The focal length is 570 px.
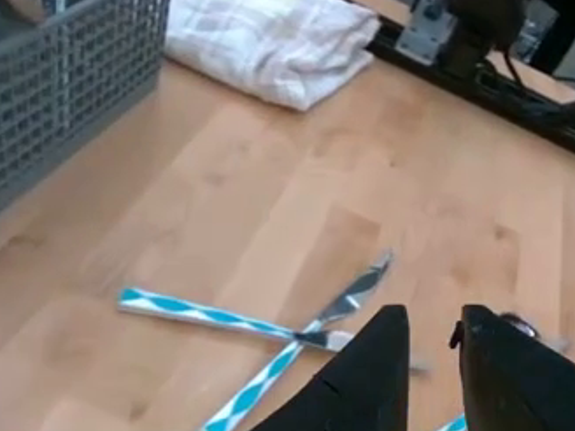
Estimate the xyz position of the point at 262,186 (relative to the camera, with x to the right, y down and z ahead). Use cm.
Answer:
(-2.0, -2.5, 51.7)

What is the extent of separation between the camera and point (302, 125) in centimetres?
59.3

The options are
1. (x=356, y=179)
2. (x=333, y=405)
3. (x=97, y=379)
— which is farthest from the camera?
(x=356, y=179)

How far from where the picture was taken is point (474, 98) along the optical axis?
71.1 centimetres

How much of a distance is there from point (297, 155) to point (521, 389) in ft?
1.640

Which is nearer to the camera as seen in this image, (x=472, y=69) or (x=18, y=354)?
(x=18, y=354)

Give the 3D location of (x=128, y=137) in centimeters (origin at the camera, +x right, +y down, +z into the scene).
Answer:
(-13.3, -6.7, 52.1)

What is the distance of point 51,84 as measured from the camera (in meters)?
0.422

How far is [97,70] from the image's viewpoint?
0.465 metres

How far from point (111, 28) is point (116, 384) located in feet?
0.843

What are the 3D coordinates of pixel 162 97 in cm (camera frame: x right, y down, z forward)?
(-11.5, -11.1, 56.8)

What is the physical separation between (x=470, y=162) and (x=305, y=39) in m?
0.226

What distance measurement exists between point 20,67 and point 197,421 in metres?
0.245

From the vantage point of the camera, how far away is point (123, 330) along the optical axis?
396 millimetres

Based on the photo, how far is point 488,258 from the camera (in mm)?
524

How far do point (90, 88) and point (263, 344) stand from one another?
0.777 ft

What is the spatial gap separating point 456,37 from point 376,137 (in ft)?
0.656

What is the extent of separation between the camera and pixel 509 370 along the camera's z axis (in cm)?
7.1

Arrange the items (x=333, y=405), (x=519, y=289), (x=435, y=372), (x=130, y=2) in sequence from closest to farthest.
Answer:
(x=333, y=405), (x=435, y=372), (x=130, y=2), (x=519, y=289)

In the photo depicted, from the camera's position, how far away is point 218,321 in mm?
408

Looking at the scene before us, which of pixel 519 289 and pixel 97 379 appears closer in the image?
pixel 97 379

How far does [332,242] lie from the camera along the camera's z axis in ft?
1.614

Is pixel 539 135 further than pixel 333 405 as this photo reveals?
Yes
